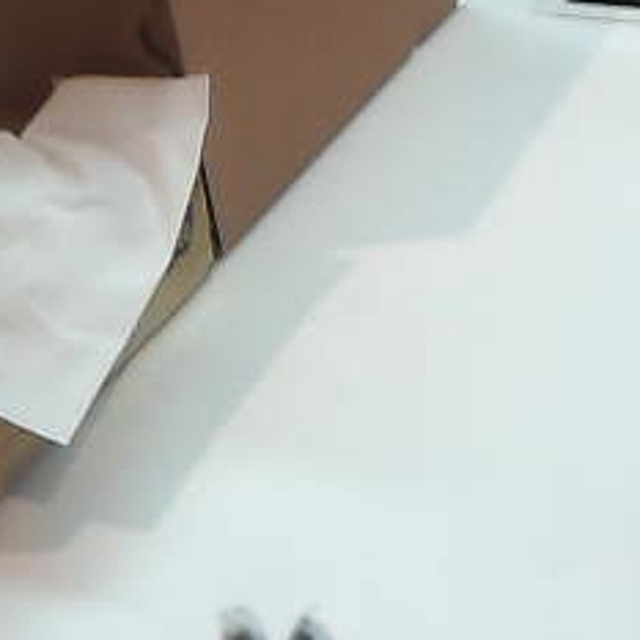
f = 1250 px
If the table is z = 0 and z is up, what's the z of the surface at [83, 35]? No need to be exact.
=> 0.09 metres
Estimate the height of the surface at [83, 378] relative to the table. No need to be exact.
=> 0.04 metres
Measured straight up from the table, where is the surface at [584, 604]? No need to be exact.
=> 0.00 metres
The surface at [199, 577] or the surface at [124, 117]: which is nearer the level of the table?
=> the surface at [199, 577]
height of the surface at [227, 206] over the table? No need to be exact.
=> 0.02 metres
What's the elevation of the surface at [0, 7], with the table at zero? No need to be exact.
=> 0.09 metres
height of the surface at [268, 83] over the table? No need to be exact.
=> 0.05 metres
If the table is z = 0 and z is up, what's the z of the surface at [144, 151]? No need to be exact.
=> 0.06 metres
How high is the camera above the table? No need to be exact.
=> 0.25 metres
